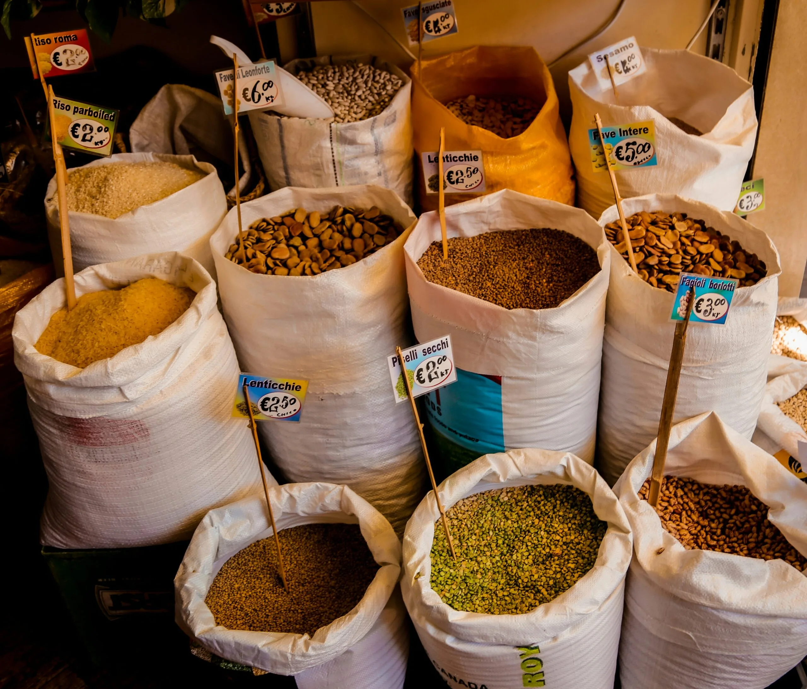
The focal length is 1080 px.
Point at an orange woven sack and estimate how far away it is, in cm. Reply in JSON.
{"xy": [500, 154], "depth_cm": 236.2}
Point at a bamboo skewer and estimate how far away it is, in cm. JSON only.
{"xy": [670, 402], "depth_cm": 192.2}
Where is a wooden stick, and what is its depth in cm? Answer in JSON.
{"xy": [62, 205], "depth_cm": 206.6}
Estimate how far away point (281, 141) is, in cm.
237.1
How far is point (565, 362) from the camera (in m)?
2.02
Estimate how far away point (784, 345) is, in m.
2.61
